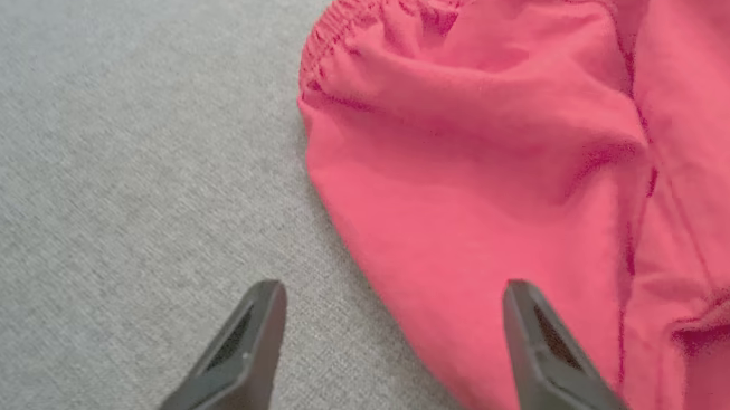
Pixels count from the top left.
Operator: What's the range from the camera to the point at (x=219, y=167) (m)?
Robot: 0.215 metres.
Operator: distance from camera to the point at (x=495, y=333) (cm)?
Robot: 13.3 centimetres from the camera.
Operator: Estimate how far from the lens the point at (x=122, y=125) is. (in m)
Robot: Roughly 0.234 metres from the viewpoint.
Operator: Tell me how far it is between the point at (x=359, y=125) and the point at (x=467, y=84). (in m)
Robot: Approximately 0.044 metres.
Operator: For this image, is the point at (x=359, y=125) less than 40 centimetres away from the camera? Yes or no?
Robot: yes
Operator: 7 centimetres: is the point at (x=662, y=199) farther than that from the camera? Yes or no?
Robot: yes
